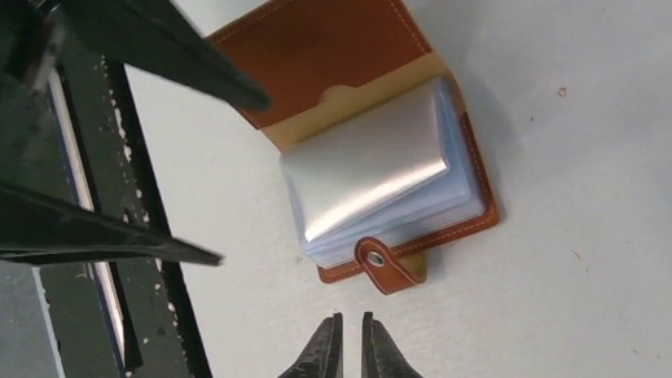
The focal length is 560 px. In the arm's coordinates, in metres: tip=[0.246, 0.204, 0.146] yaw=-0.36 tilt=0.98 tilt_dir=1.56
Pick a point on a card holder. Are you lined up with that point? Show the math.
Card holder: at (365, 121)
Going straight down, the gripper lands at: (480, 302)
Gap right in the picture ~ -0.052 m
Gap up in the picture ~ 0.088 m
Picture right, in the arm's axes = (cos(yaw), sin(yaw)) = (cos(-0.36), sin(-0.36)) = (0.936, -0.352)
Picture up, in the arm's axes = (-sin(yaw), cos(yaw)) = (0.352, 0.936)
Move = gap right * picture right + gap up * picture up = -0.052 * (0.936, -0.352) + 0.088 * (0.352, 0.936) = (-0.018, 0.101) m
Target = tip + move = (0.246, 0.204) + (-0.018, 0.101) = (0.228, 0.305) m
Distance to move = sqrt((-0.018)**2 + 0.101**2) = 0.103 m
Lined up (within 0.02 m)? 0.103 >= 0.02, so no
